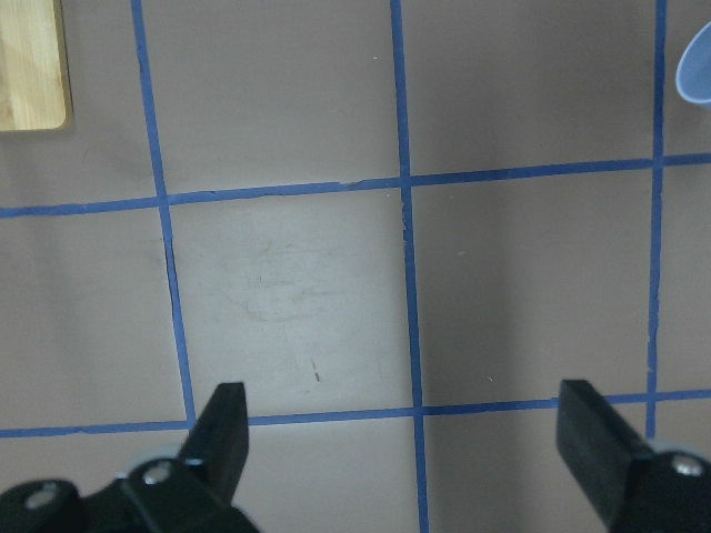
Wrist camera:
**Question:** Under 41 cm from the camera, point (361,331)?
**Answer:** no

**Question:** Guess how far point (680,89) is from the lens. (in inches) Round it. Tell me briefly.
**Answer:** From the lens, point (680,89) is about 17 in away.

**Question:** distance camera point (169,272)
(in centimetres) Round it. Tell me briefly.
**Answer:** The distance between the lens and point (169,272) is 53 cm.

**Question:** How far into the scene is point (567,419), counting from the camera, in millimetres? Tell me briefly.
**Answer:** Seen from the camera, point (567,419) lies at a depth of 138 mm.

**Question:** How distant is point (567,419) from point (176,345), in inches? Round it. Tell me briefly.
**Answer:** Going straight from point (176,345) to point (567,419) covers 19 in.

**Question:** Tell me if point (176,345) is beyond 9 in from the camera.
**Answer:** yes

